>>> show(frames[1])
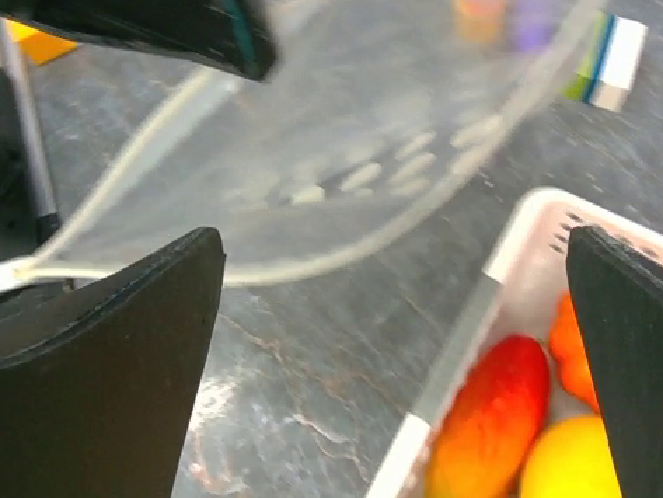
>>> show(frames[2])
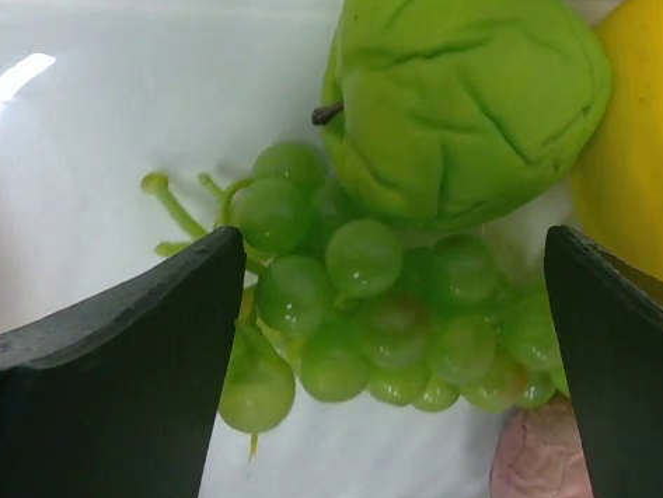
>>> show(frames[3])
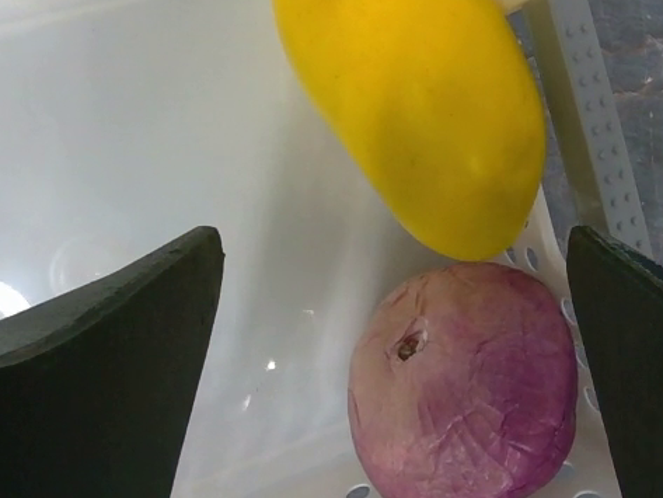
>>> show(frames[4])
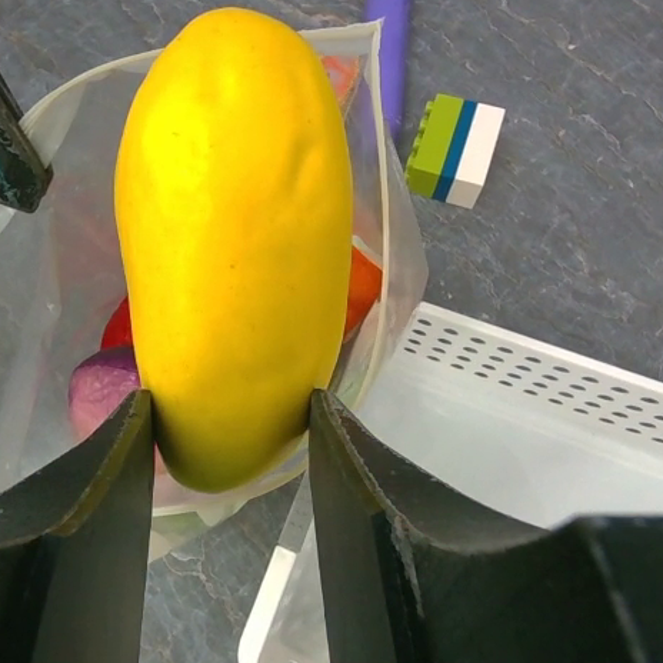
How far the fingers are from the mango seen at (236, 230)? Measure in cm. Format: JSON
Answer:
{"result_cm": 4.3}
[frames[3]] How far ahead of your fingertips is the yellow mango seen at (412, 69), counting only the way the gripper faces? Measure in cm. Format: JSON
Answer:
{"result_cm": 2.7}
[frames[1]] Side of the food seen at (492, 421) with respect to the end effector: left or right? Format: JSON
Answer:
{"result": "right"}
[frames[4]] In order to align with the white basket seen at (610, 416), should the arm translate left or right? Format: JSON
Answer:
{"result": "right"}
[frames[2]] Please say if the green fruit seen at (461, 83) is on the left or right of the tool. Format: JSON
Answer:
{"result": "right"}
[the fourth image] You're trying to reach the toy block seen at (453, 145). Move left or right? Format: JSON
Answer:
{"result": "right"}
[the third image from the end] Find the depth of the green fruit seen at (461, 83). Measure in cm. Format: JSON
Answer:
{"result_cm": 12.3}
